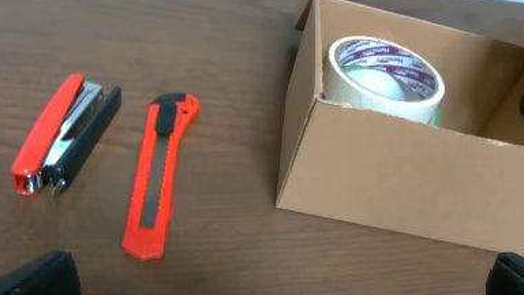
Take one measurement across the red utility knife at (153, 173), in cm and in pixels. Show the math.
Actual size ≈ 2.6 cm
Edge pixels: (137, 170), (174, 179)
Size in the image = √((174 - 137)² + (179 - 170)²) = 38 px
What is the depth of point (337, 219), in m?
0.300
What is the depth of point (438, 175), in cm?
25.8
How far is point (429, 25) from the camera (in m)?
0.350
